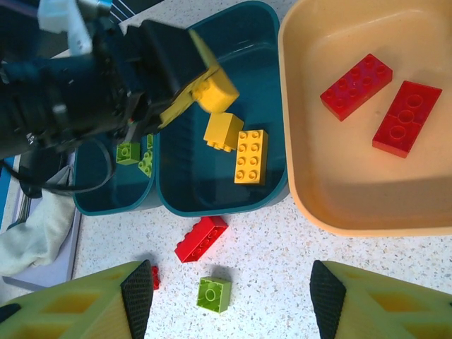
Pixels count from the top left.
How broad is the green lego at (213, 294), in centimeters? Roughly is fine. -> I'd put it at 4 centimeters.
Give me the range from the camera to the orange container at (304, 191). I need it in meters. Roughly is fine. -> Close to 0.26 meters.
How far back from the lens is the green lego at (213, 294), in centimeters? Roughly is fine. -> 32 centimeters from the camera.
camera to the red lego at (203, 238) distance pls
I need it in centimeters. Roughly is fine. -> Maybe 32 centimeters.
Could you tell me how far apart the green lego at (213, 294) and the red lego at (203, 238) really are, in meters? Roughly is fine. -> Roughly 0.07 meters in a straight line.
